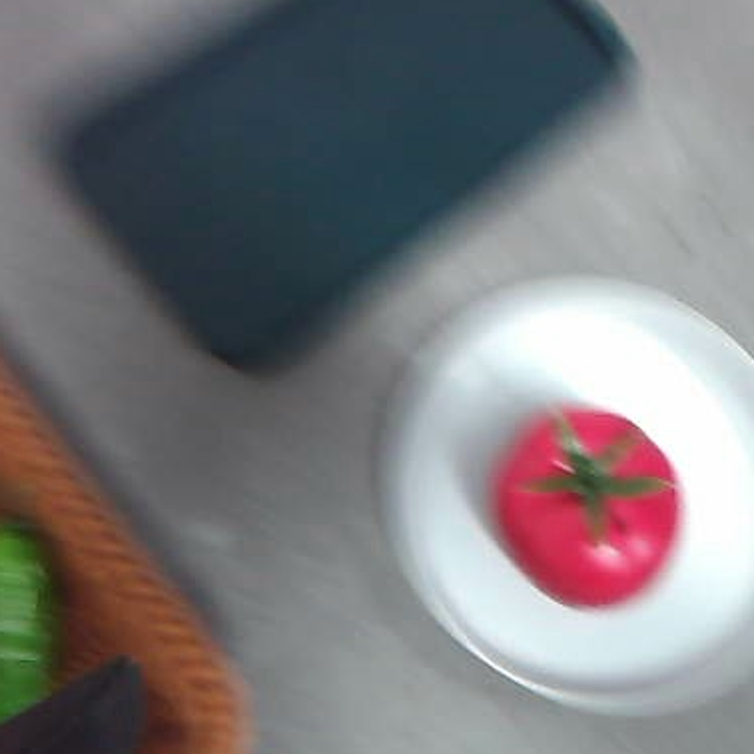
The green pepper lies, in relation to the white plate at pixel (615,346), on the left side of it in the image.
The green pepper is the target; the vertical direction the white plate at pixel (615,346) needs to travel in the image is down.
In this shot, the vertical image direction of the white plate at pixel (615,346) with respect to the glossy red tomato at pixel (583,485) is up.
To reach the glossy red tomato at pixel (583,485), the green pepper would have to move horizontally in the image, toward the right.
